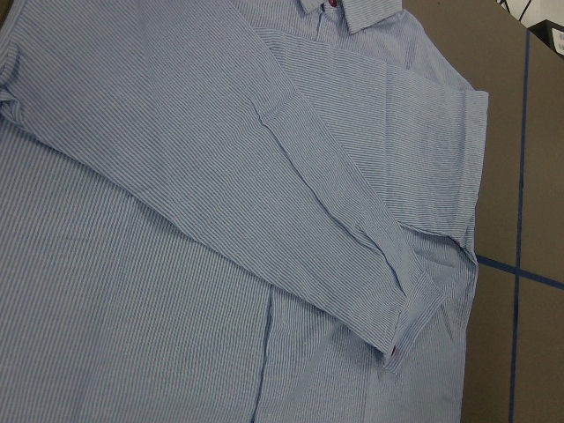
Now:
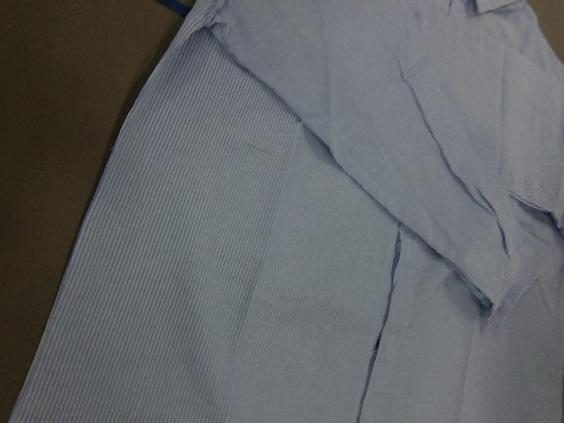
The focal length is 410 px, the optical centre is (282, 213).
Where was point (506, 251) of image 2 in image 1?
[400, 289]
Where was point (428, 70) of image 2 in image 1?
[293, 107]
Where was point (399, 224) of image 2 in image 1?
[271, 286]
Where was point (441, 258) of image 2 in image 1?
[324, 313]
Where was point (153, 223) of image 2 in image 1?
out of view
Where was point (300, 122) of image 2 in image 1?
[131, 197]
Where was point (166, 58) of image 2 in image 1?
out of view
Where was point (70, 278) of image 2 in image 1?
out of view
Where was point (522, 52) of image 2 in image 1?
[408, 67]
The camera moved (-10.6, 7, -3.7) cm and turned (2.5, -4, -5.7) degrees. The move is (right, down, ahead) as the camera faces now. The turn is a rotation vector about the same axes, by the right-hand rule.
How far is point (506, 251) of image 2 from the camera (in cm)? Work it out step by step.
Match in image 1: (400, 289)
Lens distortion: small
Without the rotation = (400, 289) rotated by (-2.5, 4, 5.7) degrees = (424, 323)
Shift in x = 424 - 506 = -82 px
Pixels from centre = 424 - 282 = 142 px
Depth = (focal length · move right - pixels from centre · move ahead) / shift = (410 · (-10.6) - 142 · (-3.7)) / (-82) = (-4346 - (-525.4)) / (-82) = -3820.6 / (-82) = 46.6 cm
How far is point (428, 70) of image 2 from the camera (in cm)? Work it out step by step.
Match in image 1: (293, 107)
Lens distortion: small
Without the rotation = (293, 107) rotated by (-2.5, 4, 5.7) degrees = (331, 128)
Shift in x = 331 - 428 = -97 px
Pixels from centre = 331 - 282 = 49 px
Depth = (focal length · move right - pixels from centre · move ahead) / shift = (410 · (-10.6) - 49 · (-3.7)) / (-97) = (-4346 - (-181.3)) / (-97) = -4164.7 / (-97) = 42.9 cm
